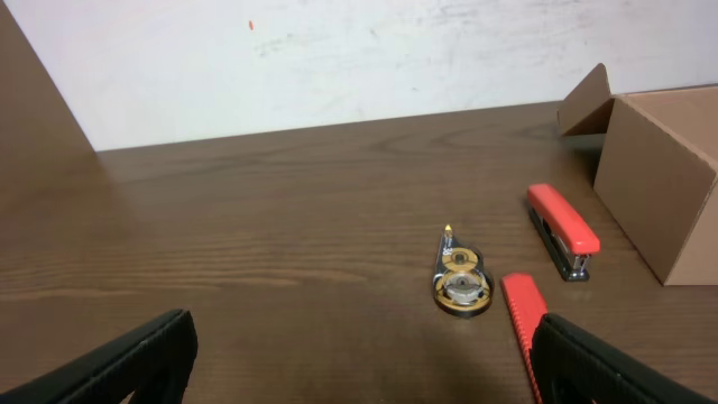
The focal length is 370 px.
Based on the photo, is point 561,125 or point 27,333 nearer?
point 27,333

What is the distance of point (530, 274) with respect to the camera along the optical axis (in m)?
0.297

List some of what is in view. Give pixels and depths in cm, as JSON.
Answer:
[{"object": "stapler", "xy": [561, 229], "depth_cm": 28.1}]

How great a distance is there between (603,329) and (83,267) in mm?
486

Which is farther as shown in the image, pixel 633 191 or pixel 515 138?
pixel 515 138

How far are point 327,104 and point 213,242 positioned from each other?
1.013ft

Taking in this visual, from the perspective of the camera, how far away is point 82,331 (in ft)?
1.026

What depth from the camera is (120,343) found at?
0.072m

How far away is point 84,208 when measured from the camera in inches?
19.48

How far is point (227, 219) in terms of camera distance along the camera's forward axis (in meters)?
0.426

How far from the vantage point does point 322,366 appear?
25.7 cm

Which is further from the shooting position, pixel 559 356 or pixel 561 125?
pixel 561 125

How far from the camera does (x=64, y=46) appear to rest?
0.562 meters

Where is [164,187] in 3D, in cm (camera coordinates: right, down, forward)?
(-27.9, -2.1, 51.3)

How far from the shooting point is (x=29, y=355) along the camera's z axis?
11.80 inches

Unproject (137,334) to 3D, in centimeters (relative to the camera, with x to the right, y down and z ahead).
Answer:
(-4.7, 2.8, 7.6)

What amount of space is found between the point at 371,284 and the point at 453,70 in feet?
1.282

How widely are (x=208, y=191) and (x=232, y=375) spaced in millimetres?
288
